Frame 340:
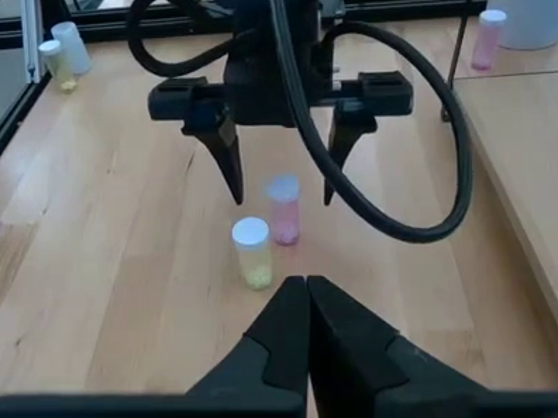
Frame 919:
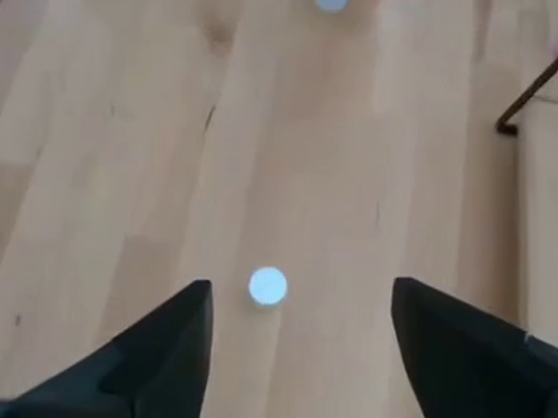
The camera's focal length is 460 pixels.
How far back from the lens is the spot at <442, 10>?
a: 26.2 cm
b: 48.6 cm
b: 48.6 cm
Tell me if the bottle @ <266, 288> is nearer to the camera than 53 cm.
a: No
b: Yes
b: Yes
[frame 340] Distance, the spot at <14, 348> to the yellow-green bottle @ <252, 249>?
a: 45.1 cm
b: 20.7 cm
b: 20.7 cm
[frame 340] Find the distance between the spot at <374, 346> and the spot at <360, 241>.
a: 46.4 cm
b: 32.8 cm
b: 32.8 cm
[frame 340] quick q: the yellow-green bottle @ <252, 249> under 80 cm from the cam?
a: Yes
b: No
a: Yes
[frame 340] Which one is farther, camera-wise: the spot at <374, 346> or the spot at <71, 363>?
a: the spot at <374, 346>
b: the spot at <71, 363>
b: the spot at <71, 363>
